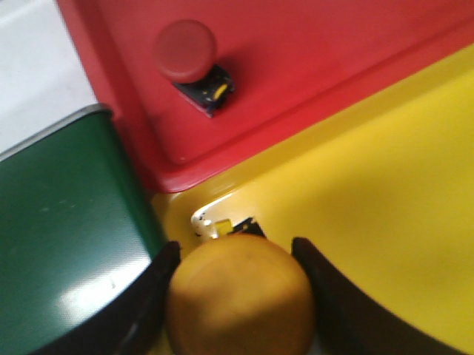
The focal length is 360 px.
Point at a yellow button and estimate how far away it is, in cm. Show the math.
Position in the image: (238, 292)
Edge pixels: (169, 287), (310, 287)
Size in pixels = 310 - 169 = 141 px
True size: about 3.4 cm
Distance = focal length * true size / size in pixels = 360 * 3.4 / 141 = 8.7 cm
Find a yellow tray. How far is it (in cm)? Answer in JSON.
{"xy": [386, 184], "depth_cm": 26.1}
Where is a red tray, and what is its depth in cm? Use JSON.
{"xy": [311, 51], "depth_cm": 27.9}
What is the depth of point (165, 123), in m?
0.28
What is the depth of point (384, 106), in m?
0.26
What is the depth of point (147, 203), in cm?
21.4
